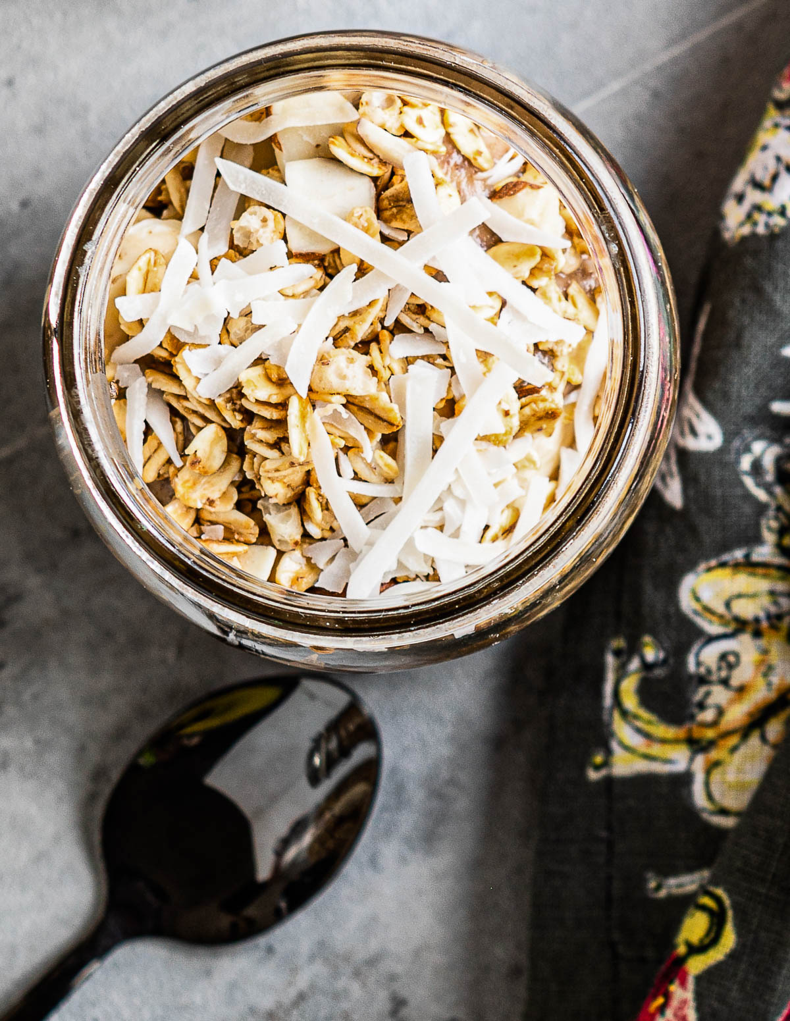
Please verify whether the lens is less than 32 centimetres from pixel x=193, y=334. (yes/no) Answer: yes
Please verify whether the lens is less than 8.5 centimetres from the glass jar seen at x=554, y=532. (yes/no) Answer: no
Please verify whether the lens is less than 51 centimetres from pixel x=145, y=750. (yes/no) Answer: yes
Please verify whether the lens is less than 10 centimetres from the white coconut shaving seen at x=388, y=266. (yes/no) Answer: no
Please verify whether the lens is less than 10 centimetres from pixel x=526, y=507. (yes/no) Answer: no
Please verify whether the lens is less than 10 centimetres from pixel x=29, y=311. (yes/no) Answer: no
